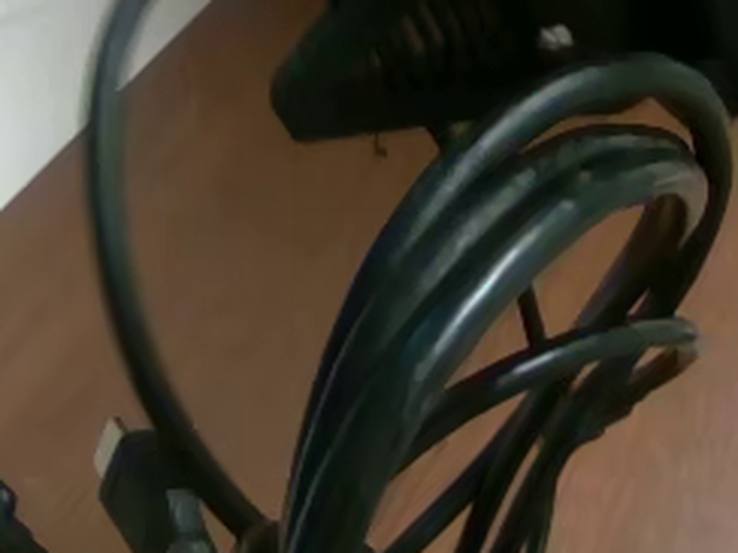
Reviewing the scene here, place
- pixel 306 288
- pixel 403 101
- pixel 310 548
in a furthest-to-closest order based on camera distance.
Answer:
1. pixel 306 288
2. pixel 403 101
3. pixel 310 548

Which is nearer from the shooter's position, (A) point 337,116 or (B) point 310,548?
(B) point 310,548

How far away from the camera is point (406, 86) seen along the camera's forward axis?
222 millimetres

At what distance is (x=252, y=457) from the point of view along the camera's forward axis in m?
0.596

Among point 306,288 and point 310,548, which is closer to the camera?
point 310,548

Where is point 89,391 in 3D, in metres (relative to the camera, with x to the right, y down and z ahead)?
(-0.188, 0.076, 0.645)

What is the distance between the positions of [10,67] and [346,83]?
613 mm

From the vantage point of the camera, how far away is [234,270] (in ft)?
2.321

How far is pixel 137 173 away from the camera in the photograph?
79.8 centimetres

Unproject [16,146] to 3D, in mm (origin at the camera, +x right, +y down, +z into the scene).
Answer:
(-290, -107, 782)

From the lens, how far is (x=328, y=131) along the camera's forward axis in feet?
0.751

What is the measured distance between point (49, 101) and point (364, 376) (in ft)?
2.556

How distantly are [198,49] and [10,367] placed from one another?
1.248ft

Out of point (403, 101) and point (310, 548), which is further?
point (403, 101)

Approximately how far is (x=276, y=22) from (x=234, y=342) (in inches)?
15.53

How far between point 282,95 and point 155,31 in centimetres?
73.7

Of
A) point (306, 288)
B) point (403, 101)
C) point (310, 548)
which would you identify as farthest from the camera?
point (306, 288)

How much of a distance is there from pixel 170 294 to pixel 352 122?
0.495 m

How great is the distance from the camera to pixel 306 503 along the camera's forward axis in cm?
8.4

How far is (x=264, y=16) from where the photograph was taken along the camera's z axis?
94.1 cm

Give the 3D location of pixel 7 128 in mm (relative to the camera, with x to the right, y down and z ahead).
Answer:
(-292, -119, 767)

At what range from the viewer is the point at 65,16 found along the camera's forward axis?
795mm

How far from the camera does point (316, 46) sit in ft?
0.719
